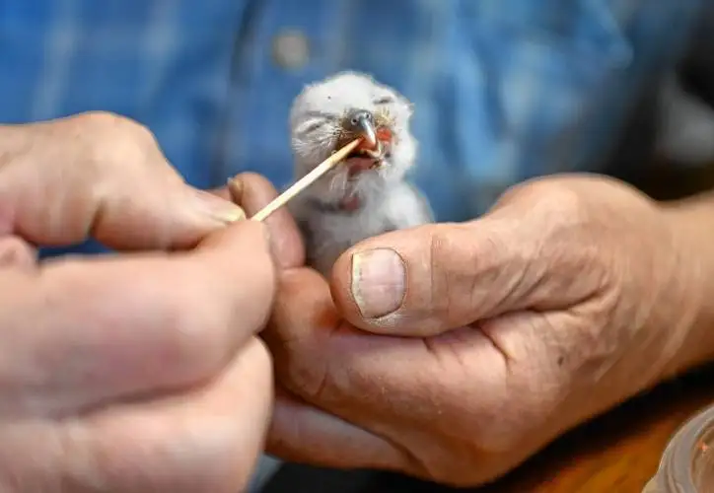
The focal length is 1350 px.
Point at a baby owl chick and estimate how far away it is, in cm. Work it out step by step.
Location: (361, 174)
Edge pixels: (327, 274), (355, 73)
Apparent span = √((355 - 327)² + (274 - 73)²) = 203 px
Real span ≈ 5.0 cm
Depth = focal length × real span / apparent span = 1350 × 5.0 / 203 = 33.3 cm
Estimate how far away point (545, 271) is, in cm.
31.4
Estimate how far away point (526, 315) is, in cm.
31.9
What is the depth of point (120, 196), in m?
0.284
